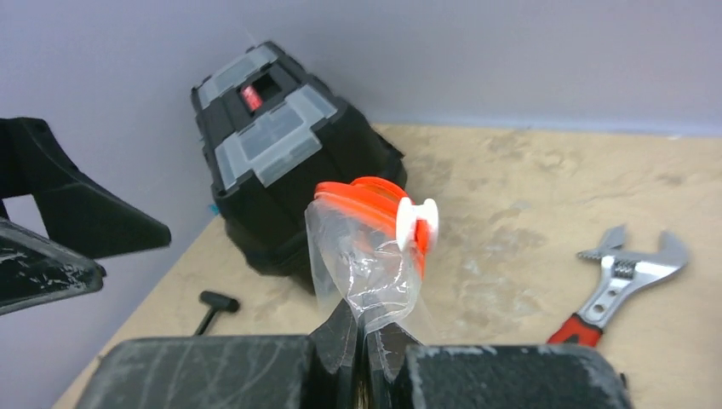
(1) Find the distance between the spot at column 429, row 97 and the camera.
A. 18.1 cm
B. 62.7 cm
C. 33.7 cm
Solution: B
(2) Looking at this photo, is the spot at column 205, row 34 or the spot at column 591, row 192 farther from where the picture was taken?
A. the spot at column 205, row 34
B. the spot at column 591, row 192
Solution: A
(3) How much distance lies between the spot at column 472, row 72 and the spot at column 205, row 34, point to point?
A. 50.4 cm
B. 228.6 cm
C. 23.7 cm
D. 107.4 cm
Solution: A
(4) Tell me if the spot at column 501, row 238 is beyond 20 cm from the camera.
A. Yes
B. No
Solution: A
(5) Depth to the spot at column 107, row 155, please.
A. 94.7 cm
B. 25.6 cm
C. 39.5 cm
D. 61.2 cm
Solution: D
